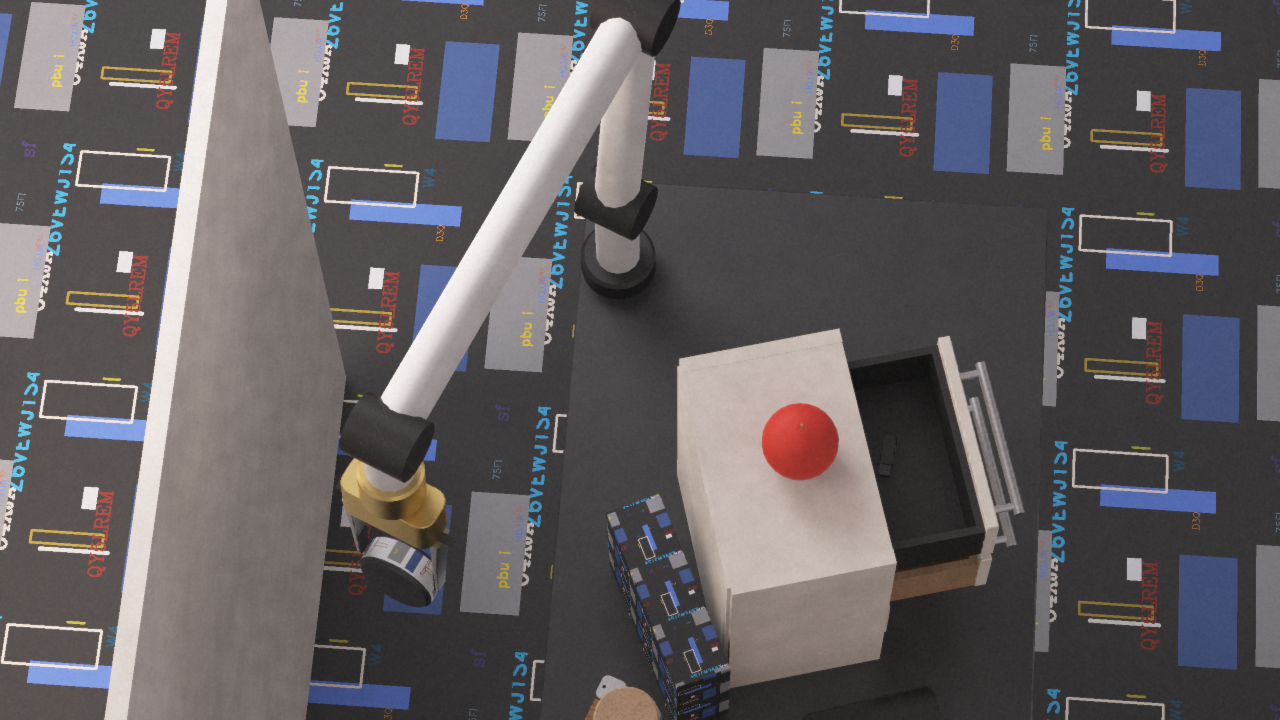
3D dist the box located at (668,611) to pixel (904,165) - 1.27 m.
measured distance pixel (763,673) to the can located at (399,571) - 0.41 m.
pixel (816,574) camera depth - 3.34 m.
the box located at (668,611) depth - 3.48 m.
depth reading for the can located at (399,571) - 3.46 m.
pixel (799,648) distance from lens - 3.53 m.
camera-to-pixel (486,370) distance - 4.48 m.
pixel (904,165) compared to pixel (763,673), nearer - Pixel (763,673).
